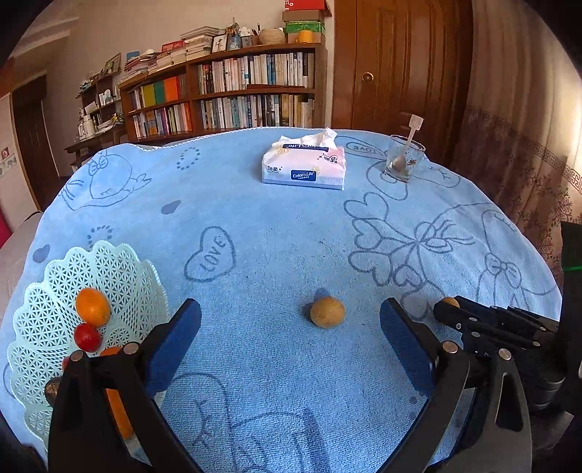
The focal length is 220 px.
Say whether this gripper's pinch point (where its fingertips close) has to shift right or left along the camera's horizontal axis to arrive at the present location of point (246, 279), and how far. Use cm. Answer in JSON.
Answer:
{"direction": "left", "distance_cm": 4.1}

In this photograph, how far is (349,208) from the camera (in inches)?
11.81

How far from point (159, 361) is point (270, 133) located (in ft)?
1.598

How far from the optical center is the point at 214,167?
38.4cm

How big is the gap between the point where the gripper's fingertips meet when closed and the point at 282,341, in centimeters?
6.3

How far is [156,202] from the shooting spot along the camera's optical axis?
0.307 m

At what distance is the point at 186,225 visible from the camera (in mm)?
267

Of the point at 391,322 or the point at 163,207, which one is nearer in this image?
the point at 391,322

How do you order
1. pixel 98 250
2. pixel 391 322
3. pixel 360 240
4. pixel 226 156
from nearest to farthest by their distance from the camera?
1. pixel 391 322
2. pixel 98 250
3. pixel 360 240
4. pixel 226 156

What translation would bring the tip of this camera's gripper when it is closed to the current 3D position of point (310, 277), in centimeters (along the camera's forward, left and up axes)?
(8.8, -2.1, -0.4)

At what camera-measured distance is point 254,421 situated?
0.388 feet

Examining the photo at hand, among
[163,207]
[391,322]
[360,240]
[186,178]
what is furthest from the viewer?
[186,178]

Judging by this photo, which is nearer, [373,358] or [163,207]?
[373,358]

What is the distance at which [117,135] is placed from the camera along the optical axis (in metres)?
1.350

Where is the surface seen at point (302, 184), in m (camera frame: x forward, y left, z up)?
(0.332, -0.021, 0.081)

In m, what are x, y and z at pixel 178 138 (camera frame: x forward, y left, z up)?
(1.411, 0.829, 0.743)

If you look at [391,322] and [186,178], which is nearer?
[391,322]

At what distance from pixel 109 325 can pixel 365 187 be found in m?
0.394

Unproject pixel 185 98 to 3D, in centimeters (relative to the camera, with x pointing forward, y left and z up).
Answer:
(119.2, 70.7, 95.4)

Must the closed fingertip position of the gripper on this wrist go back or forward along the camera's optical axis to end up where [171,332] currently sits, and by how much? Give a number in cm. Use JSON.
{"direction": "back", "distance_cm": 5.4}

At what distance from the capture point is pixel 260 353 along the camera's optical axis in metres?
0.161

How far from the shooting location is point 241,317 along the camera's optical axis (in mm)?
184

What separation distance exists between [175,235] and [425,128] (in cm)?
144.8

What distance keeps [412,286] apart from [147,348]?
0.767ft

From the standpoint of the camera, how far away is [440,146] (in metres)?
1.095

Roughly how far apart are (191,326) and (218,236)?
0.172m

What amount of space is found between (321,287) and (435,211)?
245 mm
